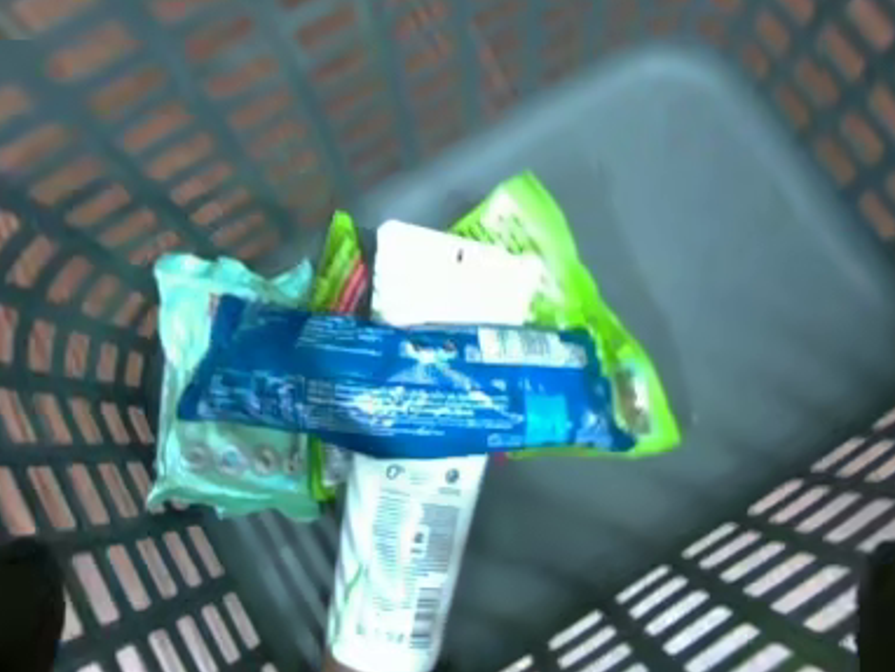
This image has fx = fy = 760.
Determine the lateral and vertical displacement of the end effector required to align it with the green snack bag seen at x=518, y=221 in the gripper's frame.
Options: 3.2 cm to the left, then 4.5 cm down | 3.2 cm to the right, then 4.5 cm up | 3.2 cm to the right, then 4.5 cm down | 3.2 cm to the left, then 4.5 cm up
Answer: 3.2 cm to the right, then 4.5 cm down
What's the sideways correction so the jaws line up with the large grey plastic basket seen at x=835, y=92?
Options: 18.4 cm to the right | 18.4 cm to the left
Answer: 18.4 cm to the right
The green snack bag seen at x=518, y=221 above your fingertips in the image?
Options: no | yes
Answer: yes
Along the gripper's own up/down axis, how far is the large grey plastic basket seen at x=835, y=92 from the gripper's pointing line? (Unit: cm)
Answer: 0.8 cm up.
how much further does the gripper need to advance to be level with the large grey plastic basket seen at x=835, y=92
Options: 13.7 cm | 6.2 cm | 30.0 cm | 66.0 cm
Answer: 30.0 cm
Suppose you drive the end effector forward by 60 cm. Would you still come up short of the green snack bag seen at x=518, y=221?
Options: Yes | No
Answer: No
